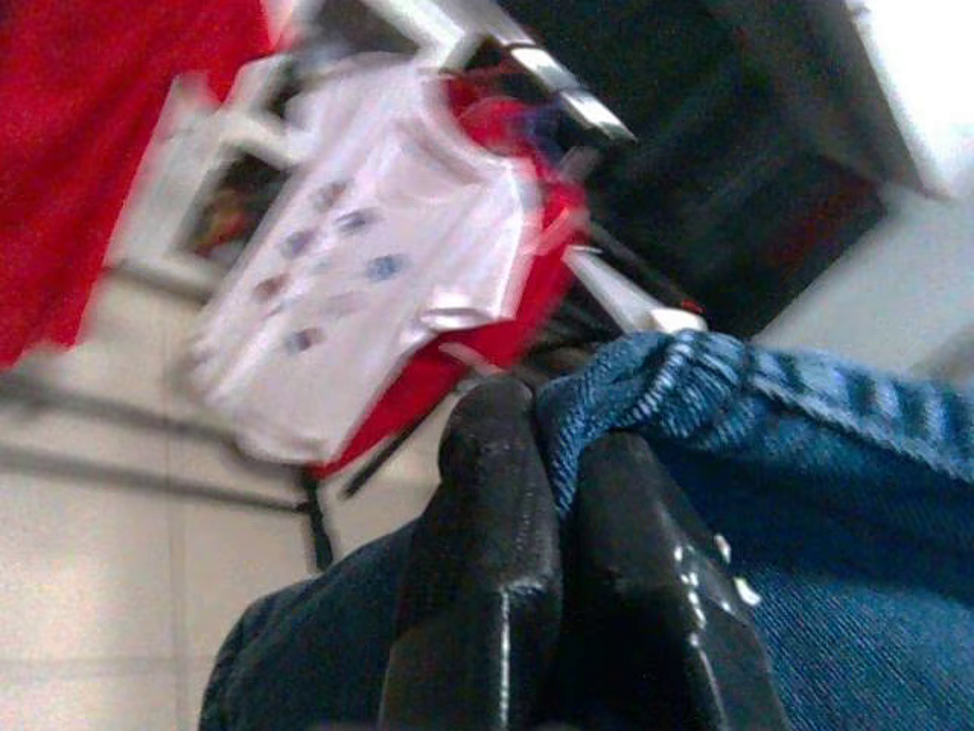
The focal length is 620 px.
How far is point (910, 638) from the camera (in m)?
0.099
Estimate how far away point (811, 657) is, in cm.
9.6
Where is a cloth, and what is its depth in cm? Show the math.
Location: (390, 247)
Edge pixels: (286, 460), (453, 121)
Span in the image = √((453 − 286)² + (460 − 121)²) = 378 px
Real span ≈ 57.1 cm
Depth = focal length × real span ÷ span in the image = 620 × 57.1 ÷ 378 = 93.7 cm
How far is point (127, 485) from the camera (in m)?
0.911
